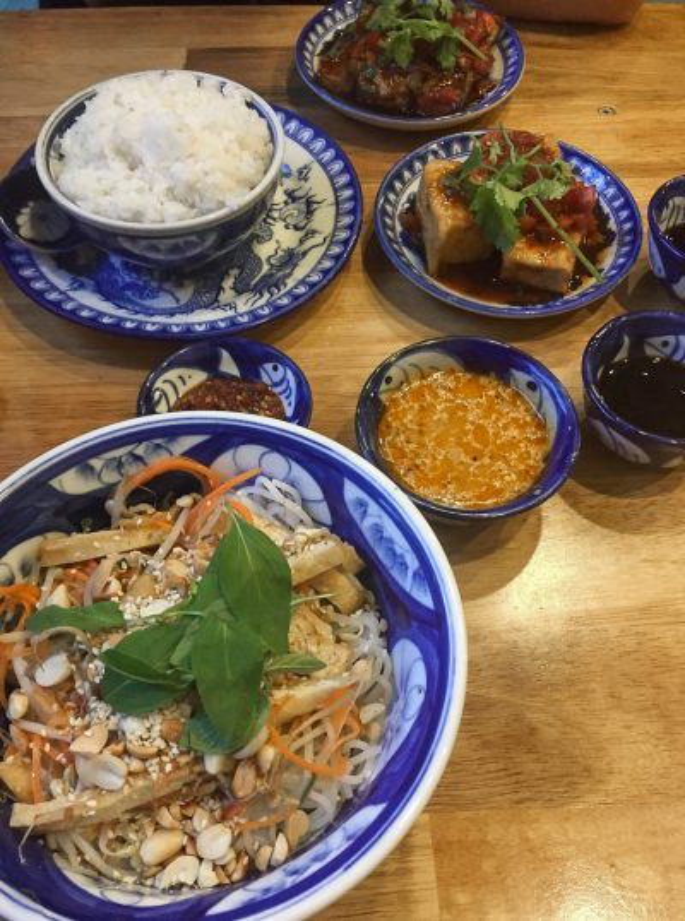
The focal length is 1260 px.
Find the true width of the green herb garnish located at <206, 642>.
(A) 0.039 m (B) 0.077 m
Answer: B
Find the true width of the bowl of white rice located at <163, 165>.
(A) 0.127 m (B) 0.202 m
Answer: A
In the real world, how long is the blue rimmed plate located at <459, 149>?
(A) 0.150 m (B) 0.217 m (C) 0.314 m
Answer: A
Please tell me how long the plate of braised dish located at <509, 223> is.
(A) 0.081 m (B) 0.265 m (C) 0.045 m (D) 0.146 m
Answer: D
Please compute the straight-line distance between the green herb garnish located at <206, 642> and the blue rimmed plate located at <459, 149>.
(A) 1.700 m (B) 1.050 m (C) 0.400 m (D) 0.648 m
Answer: C
